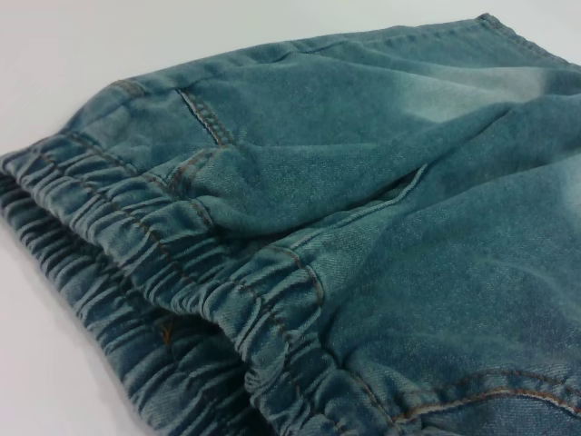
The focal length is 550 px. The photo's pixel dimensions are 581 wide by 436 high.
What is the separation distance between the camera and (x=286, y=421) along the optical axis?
0.626 ft

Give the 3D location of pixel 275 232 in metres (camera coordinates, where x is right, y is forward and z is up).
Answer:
(-0.004, 0.247, -0.006)

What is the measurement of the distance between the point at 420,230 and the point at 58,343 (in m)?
0.17

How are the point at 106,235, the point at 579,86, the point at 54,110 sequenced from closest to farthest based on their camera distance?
the point at 106,235, the point at 54,110, the point at 579,86

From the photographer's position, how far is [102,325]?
7.94 inches

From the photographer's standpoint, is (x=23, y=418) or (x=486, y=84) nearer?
(x=23, y=418)

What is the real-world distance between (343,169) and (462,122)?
95 millimetres

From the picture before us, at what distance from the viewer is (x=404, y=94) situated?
379 mm

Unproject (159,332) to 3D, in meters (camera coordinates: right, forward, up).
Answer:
(-0.046, 0.205, -0.041)

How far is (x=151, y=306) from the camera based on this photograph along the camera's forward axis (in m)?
0.21

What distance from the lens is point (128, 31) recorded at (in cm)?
37.0

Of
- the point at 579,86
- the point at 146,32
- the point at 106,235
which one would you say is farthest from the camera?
the point at 579,86

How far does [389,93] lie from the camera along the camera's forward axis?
0.38 meters

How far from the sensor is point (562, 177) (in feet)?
1.08

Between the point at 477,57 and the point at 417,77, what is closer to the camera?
the point at 417,77

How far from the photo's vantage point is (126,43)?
359 millimetres

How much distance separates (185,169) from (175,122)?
0.07 metres

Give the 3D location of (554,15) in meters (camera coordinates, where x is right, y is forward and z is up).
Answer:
(0.309, 0.639, 0.235)

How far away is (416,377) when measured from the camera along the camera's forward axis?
8.54 inches

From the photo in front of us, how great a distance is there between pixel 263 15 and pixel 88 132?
0.730 feet

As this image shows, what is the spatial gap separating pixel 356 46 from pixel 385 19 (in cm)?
9.0

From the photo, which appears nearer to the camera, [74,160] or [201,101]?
[74,160]

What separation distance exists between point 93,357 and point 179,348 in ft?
0.10
